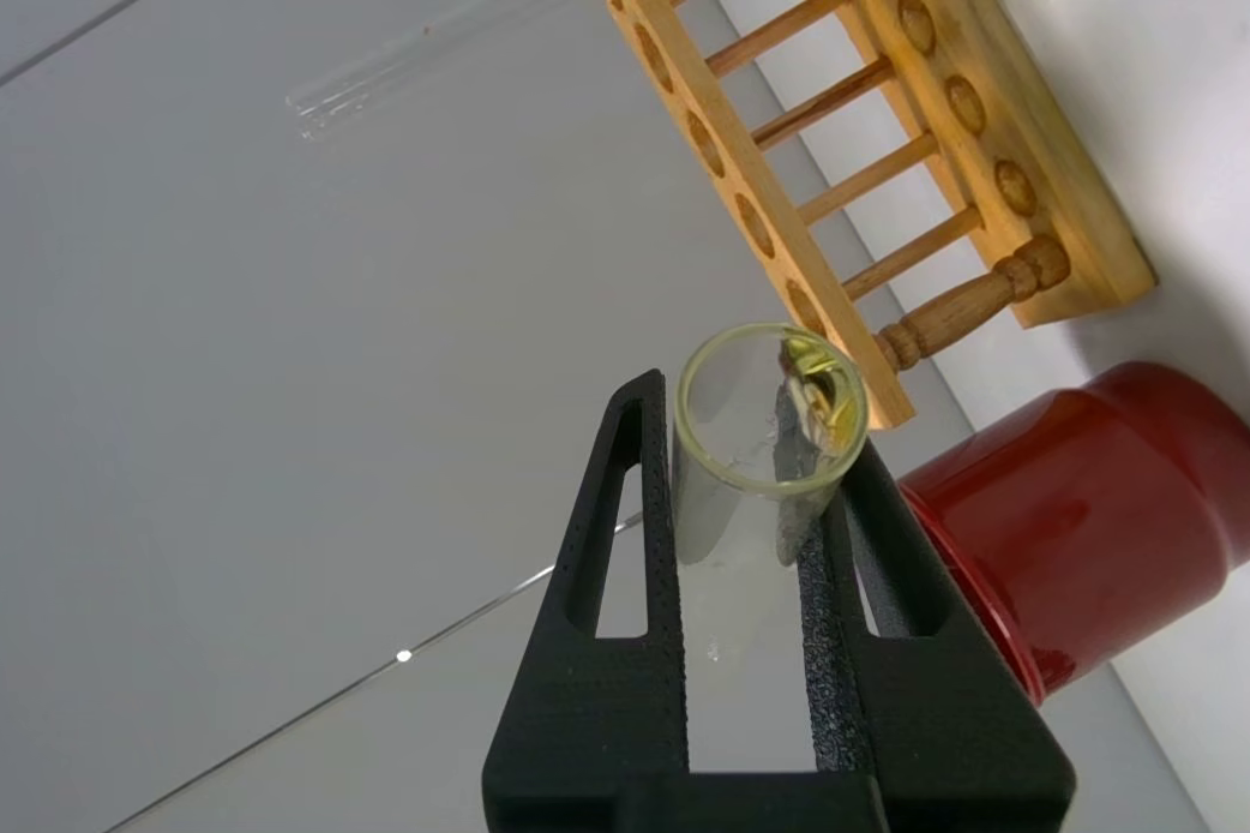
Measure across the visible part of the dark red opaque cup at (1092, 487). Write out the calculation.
Real size ≈ 7.6 cm
Edges: (1038, 399), (1174, 620)
Apparent size = sqrt((1174 - 1038)^2 + (620 - 399)^2) = 259 px
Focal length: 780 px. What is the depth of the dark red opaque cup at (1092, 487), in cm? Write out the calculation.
Depth = focal length * real size / apparent size = 780 * 7.6 / 259 = 22.9 cm
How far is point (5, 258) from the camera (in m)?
0.44
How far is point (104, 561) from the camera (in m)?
0.45
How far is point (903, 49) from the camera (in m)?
0.25
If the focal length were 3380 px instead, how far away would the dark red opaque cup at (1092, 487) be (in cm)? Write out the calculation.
Depth = focal length * real size / apparent size = 3380 * 7.6 / 259 = 99.2 cm
